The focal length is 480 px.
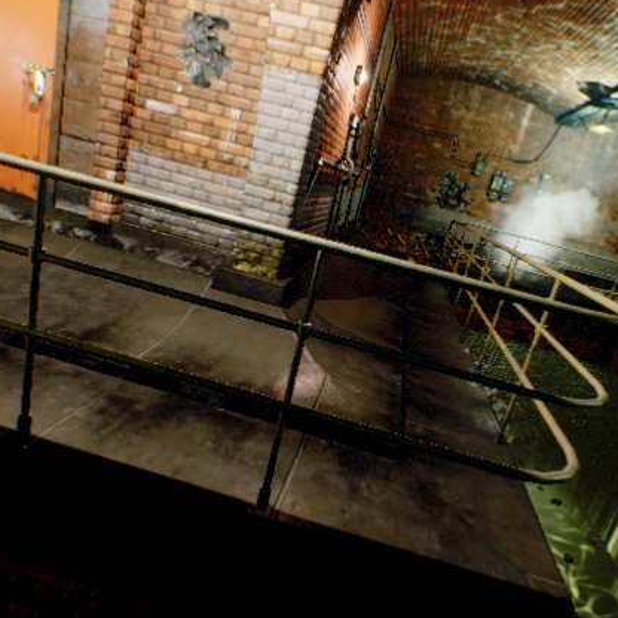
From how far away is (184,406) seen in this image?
9.98ft

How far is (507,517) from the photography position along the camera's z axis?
262 cm

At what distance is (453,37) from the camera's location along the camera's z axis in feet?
30.5

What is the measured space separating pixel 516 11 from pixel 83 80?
22.4ft

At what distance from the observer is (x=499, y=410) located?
39.7ft

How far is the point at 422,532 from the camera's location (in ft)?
7.74

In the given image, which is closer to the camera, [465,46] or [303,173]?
[303,173]

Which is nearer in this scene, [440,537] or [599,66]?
[440,537]

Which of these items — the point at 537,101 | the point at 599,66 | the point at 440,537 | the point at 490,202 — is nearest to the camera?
the point at 440,537

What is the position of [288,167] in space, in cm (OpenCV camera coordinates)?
(-15, -116, 393)

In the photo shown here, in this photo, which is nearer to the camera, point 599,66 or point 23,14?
point 23,14

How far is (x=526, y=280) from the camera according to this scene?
12.7 m

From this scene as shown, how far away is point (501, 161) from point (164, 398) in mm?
12430

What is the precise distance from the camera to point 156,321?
381 cm

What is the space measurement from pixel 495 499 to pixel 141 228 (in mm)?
3693

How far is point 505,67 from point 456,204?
3765mm

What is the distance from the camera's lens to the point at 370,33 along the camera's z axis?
6623 mm

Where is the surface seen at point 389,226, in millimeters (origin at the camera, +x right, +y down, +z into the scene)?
(2276, -2271, 13038)

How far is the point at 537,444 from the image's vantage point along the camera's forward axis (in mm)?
12117

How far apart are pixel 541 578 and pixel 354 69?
5.92m

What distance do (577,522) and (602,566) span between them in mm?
1409

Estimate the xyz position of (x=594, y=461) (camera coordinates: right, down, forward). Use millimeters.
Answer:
(6744, 3586, 10706)

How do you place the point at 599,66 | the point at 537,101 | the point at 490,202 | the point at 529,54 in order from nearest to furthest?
the point at 599,66, the point at 529,54, the point at 537,101, the point at 490,202
